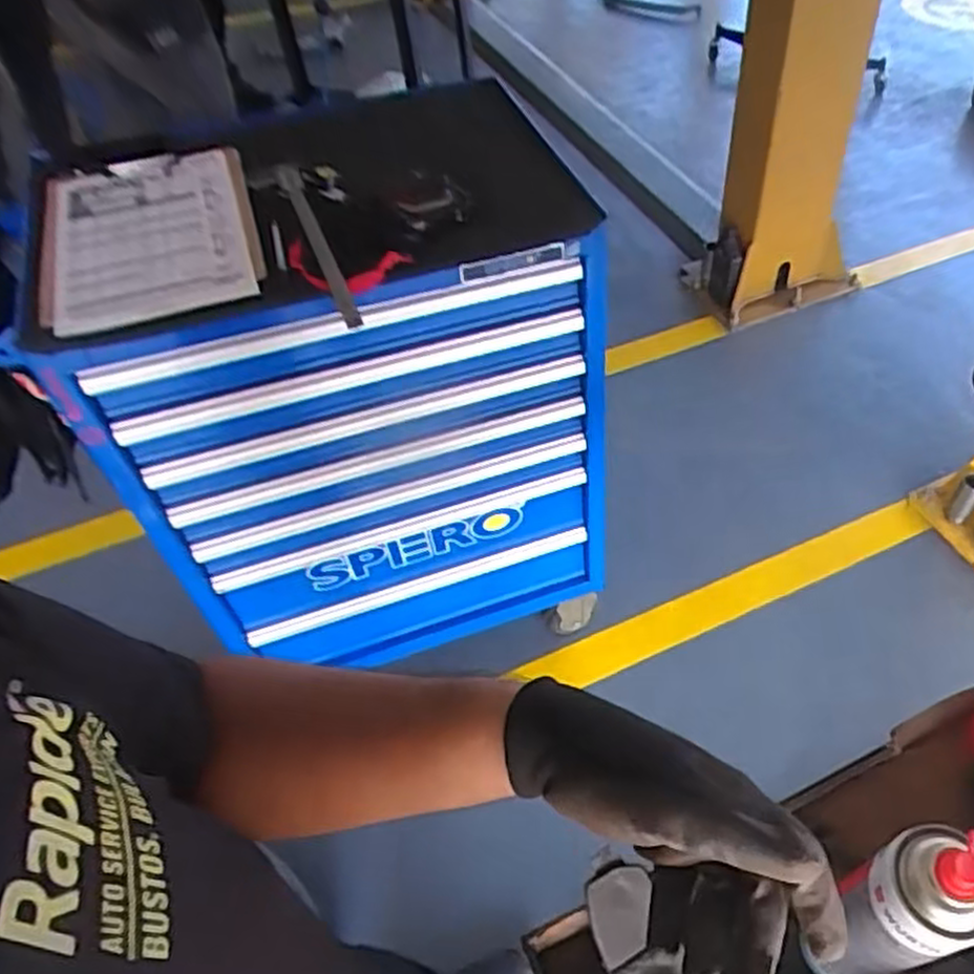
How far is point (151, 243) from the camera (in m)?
0.996
